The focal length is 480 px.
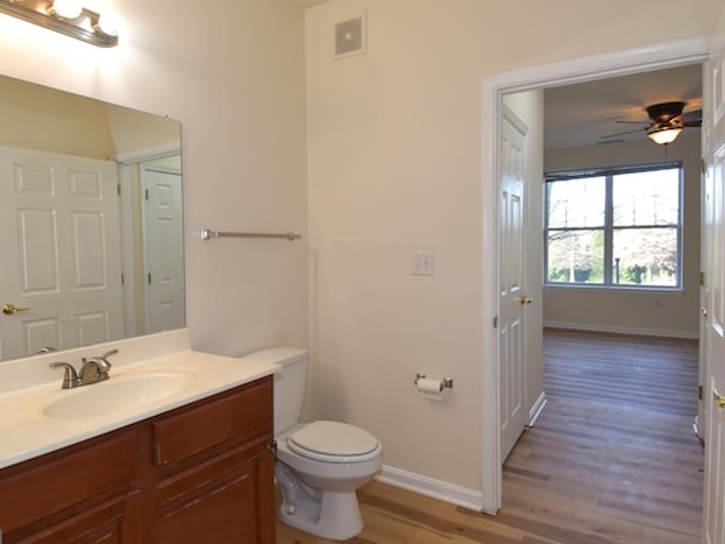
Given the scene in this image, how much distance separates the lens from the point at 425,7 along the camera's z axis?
7.74 feet

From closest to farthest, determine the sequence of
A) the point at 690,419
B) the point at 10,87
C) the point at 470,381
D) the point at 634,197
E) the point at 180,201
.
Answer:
1. the point at 10,87
2. the point at 180,201
3. the point at 470,381
4. the point at 690,419
5. the point at 634,197

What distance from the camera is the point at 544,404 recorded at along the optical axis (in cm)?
387

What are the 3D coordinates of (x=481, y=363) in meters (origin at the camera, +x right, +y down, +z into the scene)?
(0.57, 0.44, 2.32)

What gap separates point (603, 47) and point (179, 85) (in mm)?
1767

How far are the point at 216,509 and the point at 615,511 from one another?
6.36ft

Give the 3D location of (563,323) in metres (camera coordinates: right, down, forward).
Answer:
(2.96, 0.76, 7.17)

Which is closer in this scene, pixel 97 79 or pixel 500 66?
pixel 97 79

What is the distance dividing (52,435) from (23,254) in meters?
0.70

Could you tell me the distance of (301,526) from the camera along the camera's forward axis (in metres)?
2.19

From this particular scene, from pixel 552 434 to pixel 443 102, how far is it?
232 cm

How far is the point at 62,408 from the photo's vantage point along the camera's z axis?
1386mm

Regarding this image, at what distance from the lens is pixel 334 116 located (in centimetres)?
267

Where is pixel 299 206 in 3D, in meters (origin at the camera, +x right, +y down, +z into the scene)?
(-0.37, -0.38, 2.72)

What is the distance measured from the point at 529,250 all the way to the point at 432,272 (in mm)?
1247

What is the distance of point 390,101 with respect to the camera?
249 cm

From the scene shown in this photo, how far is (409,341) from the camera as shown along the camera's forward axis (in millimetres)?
2528

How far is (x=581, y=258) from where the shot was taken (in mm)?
7053

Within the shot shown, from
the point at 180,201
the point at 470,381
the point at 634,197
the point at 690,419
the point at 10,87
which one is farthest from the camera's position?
the point at 634,197

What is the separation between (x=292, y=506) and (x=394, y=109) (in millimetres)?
2040

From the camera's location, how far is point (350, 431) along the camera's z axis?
2188 millimetres

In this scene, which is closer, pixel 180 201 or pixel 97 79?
pixel 97 79
